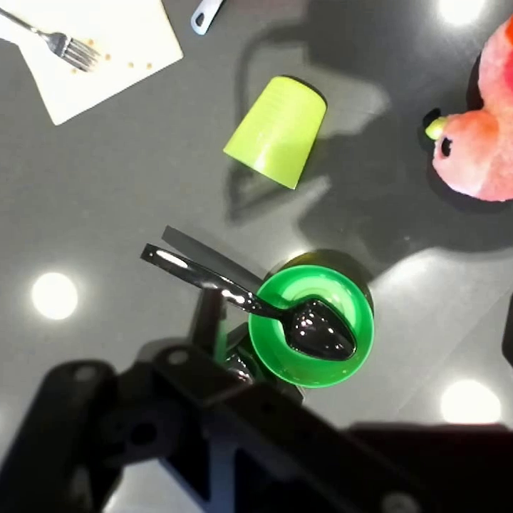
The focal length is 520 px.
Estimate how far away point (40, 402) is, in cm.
9.8
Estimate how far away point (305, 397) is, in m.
0.557
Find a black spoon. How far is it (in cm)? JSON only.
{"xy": [317, 332], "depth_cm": 52.1}
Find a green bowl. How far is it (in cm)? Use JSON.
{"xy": [301, 282], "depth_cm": 53.1}
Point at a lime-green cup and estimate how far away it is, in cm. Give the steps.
Location: (269, 144)
Endpoints: (258, 171), (304, 84)
Apparent size = √((304 − 258)² + (171 − 84)²) = 98 px
Actual size ≈ 8.7 cm
Distance = focal length × actual size / apparent size = 520 × 8.7 / 98 = 46.2 cm
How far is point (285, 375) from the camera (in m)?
0.512
